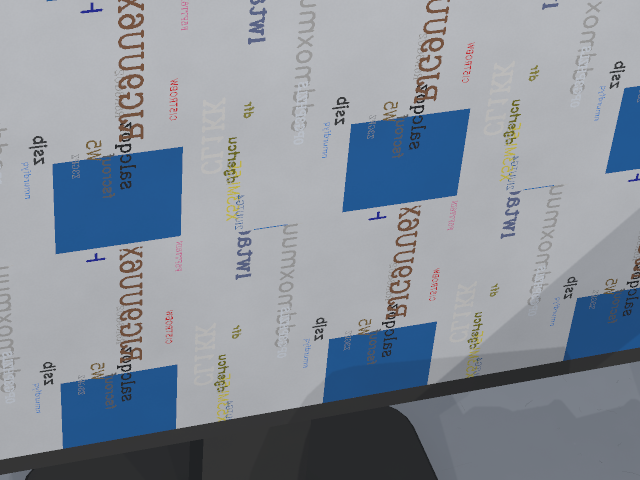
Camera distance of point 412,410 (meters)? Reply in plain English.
Looking through the camera, point 412,410 is about 1.02 m away.
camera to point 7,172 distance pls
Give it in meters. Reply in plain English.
Seen from the camera, point 7,172 lies at a depth of 0.71 m.
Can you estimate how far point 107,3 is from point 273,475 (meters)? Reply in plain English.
Between point 273,475 and point 107,3, the distance is 0.31 m.
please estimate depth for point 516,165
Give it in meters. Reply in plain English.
Looking through the camera, point 516,165 is about 0.80 m away.
